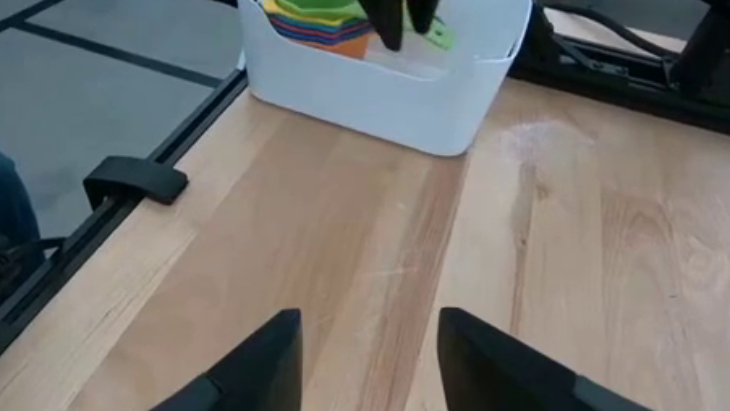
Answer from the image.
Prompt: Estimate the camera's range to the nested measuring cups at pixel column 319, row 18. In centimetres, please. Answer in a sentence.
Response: The range from the camera to the nested measuring cups at pixel column 319, row 18 is 37.2 cm.

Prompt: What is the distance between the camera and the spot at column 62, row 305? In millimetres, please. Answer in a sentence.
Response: The z-distance from the camera to the spot at column 62, row 305 is 242 mm.

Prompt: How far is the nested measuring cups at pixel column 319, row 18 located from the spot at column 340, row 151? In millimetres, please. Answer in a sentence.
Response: distance from the nested measuring cups at pixel column 319, row 18 to the spot at column 340, row 151 is roughly 94 mm

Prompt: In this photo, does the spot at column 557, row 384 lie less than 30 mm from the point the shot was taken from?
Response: No.

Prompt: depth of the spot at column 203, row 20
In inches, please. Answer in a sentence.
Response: From the viewpoint of this photo, the spot at column 203, row 20 is 92.1 in away.

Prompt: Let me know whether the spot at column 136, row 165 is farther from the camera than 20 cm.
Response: Yes.

